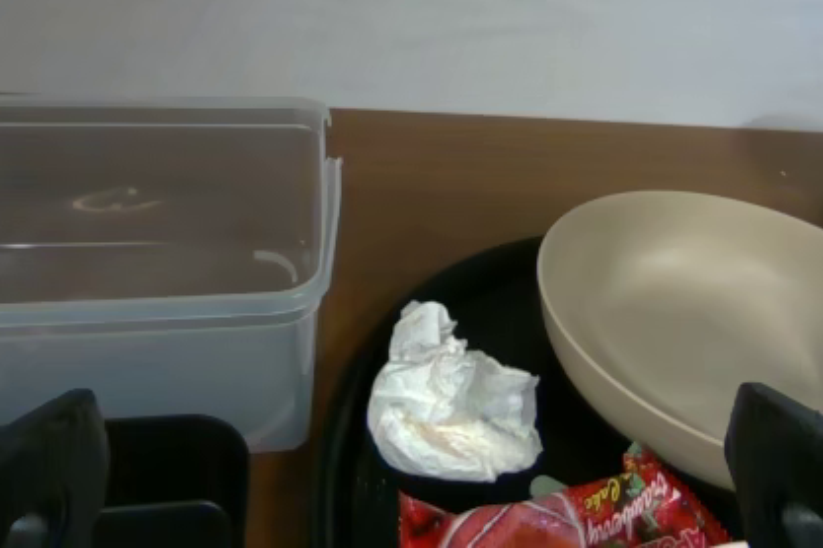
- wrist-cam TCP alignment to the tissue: Right: 1.2 cm and down: 15.0 cm
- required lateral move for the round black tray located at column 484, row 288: Right
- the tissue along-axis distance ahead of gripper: 14.1 cm
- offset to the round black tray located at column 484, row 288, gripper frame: Right: 3.5 cm, down: 14.9 cm and forward: 25.2 cm
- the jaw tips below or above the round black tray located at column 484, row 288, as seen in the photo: Below
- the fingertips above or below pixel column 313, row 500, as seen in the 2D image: Above
